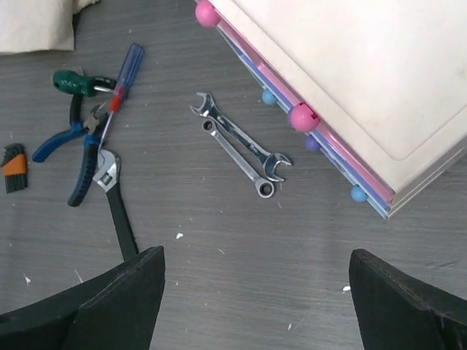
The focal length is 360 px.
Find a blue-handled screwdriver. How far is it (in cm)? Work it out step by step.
Position in the image: (134, 58)
Edges: (99, 144), (139, 45)
Apparent size = sqrt((139 - 99)^2 + (144 - 45)^2) = 107 px
Physical size ≈ 15.4 cm
Depth = focal length * physical size / apparent size = 360 * 15.4 / 107 = 51.8 cm
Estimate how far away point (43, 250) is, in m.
0.548
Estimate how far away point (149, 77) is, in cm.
51.3
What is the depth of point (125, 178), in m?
0.511
